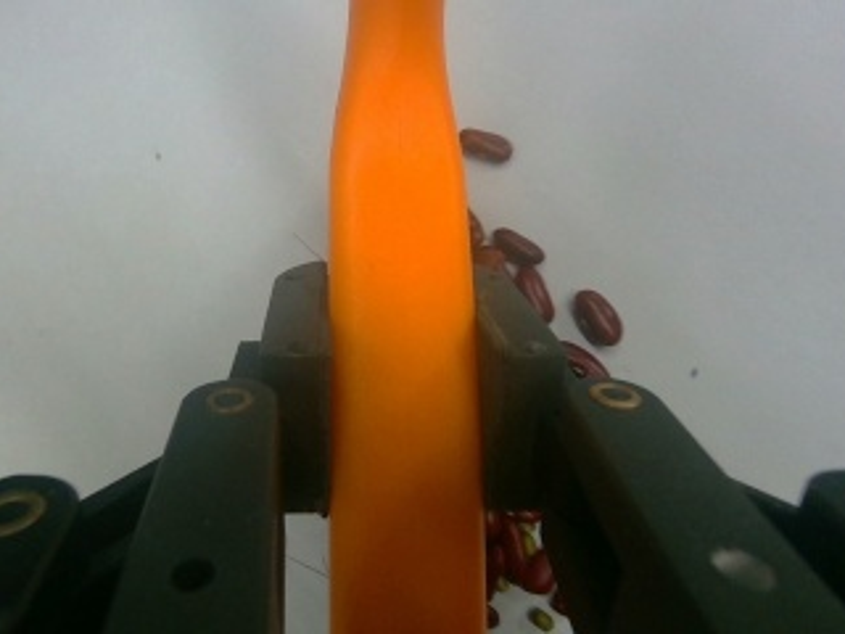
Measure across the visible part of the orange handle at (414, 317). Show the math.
Real size ≈ 2.1 cm
Endpoints: (331, 317), (471, 317)
Size in pixels = 471 − 331 = 140 px
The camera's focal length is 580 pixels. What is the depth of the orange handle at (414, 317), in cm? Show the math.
Depth = focal length × real size ÷ size in pixels = 580 × 2.1 ÷ 140 = 8.7 cm
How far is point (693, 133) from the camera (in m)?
0.161
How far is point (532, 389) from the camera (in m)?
0.077
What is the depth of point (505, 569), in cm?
14.2
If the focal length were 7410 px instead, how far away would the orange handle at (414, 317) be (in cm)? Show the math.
Depth = focal length × real size ÷ size in pixels = 7410 × 2.1 ÷ 140 = 111.2 cm
